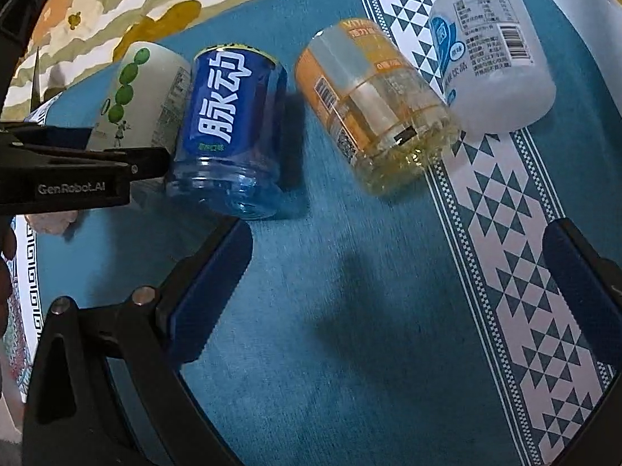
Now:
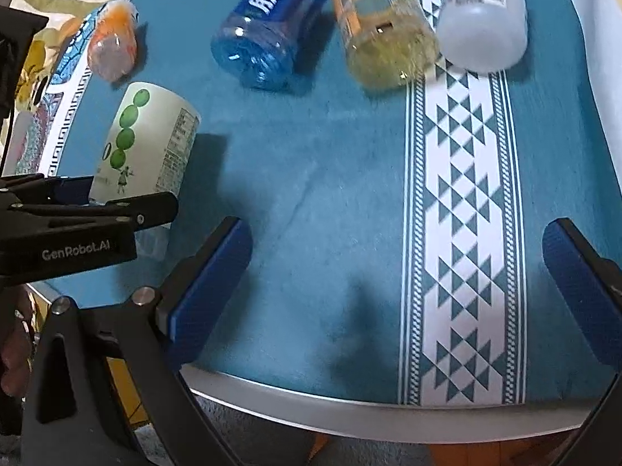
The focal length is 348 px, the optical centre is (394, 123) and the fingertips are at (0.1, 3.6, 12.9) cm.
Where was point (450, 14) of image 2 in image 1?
[470, 85]
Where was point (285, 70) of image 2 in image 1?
[275, 201]
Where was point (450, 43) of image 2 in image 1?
[473, 118]
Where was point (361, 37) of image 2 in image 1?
[377, 156]
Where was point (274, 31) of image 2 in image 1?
[247, 165]
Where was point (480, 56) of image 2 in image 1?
[506, 122]
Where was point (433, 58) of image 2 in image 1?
[452, 138]
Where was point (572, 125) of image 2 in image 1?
[607, 164]
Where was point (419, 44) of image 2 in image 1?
[440, 132]
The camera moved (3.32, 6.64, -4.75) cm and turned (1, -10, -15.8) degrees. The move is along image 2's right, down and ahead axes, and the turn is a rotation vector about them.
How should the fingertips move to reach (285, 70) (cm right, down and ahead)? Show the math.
Match in image 1: (275, 201)
Lens distortion: small
Corrected for the turn = (275, 201) rotated by (-1, 10, 15.8) degrees = (322, 178)
Shift in y = 178 − 70 = 108 px
Pixels from centre = 178 − 123 = 55 px
Depth = (focal length × move down − pixels from centre × move ahead) ÷ shift = (348 × 6.64 − 55 × (-4.75)) ÷ 108 = (2310.72 − (-261.25)) ÷ 108 = 2571.97 ÷ 108 = 23.8 cm
Right of the camera ≈ -7.8 cm
Down from the camera ≈ -3.8 cm
From the fingertips = (right, down, depth) − fingertips = (-7.8, -3.8, 23.8) − (0.1, 3.6, 12.9) = (-7.9, -7.4, 10.9) cm
Would closing now pinch that exact spot? no
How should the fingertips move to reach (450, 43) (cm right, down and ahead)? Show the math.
Match in image 1: (473, 118)
Lens distortion: small
Corrected for the turn = (473, 118) rotated by (-1, 10, 15.8) degrees = (537, 156)
Shift in y = 156 − 43 = 113 px
Pixels from centre = 156 − 123 = 33 px
Depth = (focal length × move down − pixels from centre × move ahead) ÷ shift = (348 × 6.64 − 33 × (-4.75)) ÷ 113 = (2310.72 − (-156.75)) ÷ 113 = 2467.47 ÷ 113 = 21.8 cm
Right of the camera ≈ 3.7 cm
Down from the camera ≈ -5.2 cm
From the fingertips = (right, down, depth) − fingertips = (3.7, -5.2, 21.8) − (0.1, 3.6, 12.9) = (3.6, -8.8, 8.9) cm
Would closing now pinch that exact spot? no
